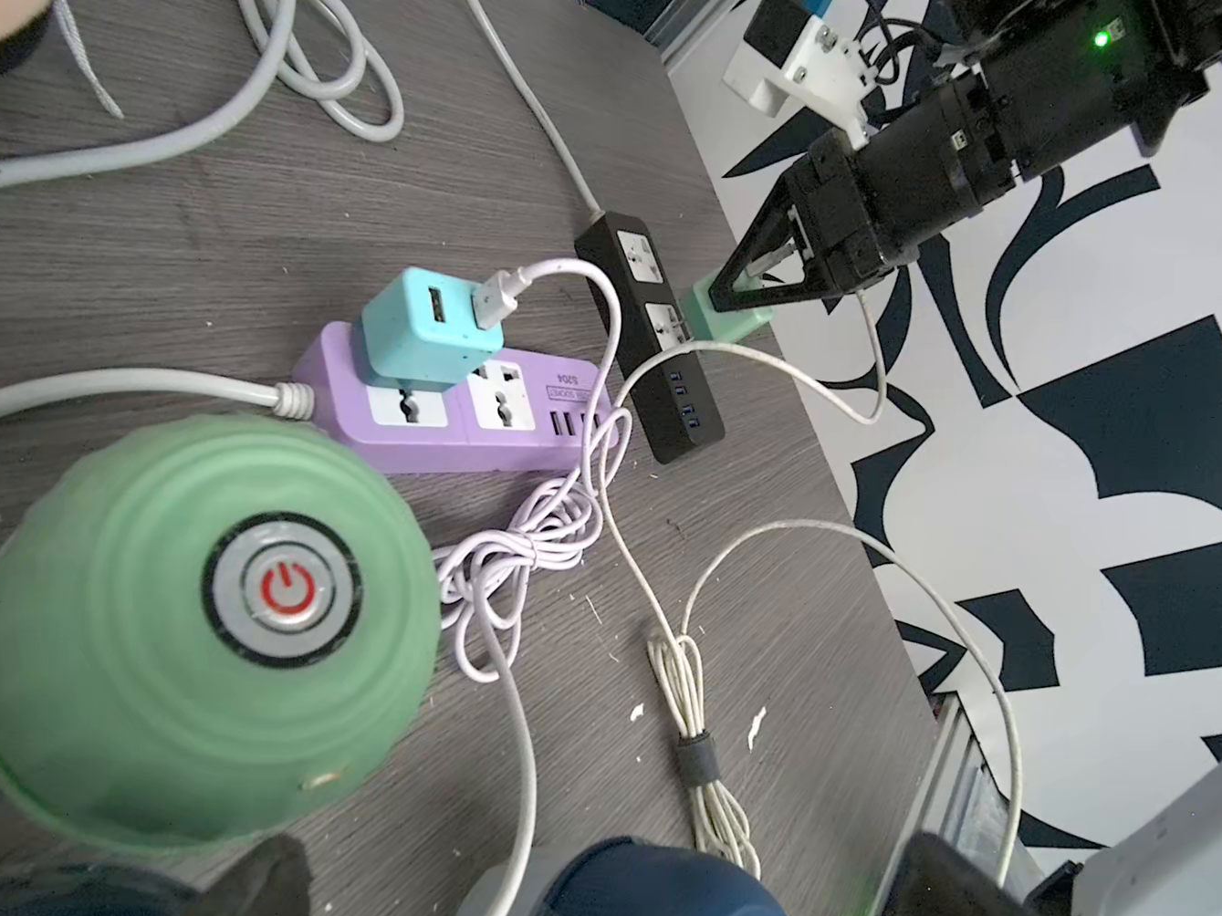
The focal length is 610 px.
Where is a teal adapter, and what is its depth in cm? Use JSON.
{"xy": [424, 344], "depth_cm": 21.7}
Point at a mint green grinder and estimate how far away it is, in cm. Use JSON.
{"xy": [200, 636], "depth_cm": 10.7}
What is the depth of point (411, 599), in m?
0.137
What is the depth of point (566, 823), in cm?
28.2
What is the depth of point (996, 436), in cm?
57.5
